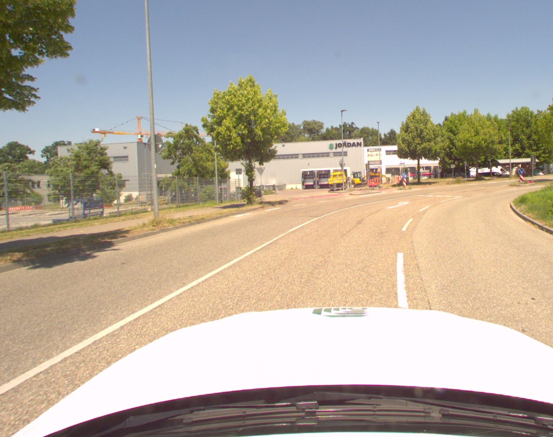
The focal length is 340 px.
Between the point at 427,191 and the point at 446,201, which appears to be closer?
the point at 446,201

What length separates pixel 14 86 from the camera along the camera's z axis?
7.84 m

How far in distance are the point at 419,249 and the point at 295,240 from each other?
3.06m

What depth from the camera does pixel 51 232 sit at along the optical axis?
42.6ft

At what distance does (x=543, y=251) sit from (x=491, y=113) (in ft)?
176

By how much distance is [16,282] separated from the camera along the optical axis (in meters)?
6.28

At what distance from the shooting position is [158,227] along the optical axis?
37.3 ft

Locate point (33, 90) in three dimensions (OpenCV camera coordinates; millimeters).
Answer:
(-5250, -2832, 8259)

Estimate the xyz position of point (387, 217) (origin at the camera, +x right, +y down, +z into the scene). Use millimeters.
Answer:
(4312, -21, 12554)

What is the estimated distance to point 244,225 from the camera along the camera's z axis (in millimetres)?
12054

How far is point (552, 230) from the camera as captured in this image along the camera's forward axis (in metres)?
7.72

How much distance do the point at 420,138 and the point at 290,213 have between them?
33.0 meters

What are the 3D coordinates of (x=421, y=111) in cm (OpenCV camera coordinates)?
(1952, -1408, 4160)

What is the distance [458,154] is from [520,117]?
56.6ft

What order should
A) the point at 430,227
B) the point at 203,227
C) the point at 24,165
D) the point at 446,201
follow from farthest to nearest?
the point at 24,165 → the point at 446,201 → the point at 203,227 → the point at 430,227

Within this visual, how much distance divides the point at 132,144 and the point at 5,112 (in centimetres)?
6921

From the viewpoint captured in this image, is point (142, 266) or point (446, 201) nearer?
point (142, 266)

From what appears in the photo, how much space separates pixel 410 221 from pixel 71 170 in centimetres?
4192

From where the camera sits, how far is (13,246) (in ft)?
33.8

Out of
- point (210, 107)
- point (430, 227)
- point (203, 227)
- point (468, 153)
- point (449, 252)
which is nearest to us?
point (449, 252)

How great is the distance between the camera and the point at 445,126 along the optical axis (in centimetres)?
5007

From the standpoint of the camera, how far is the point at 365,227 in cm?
1015
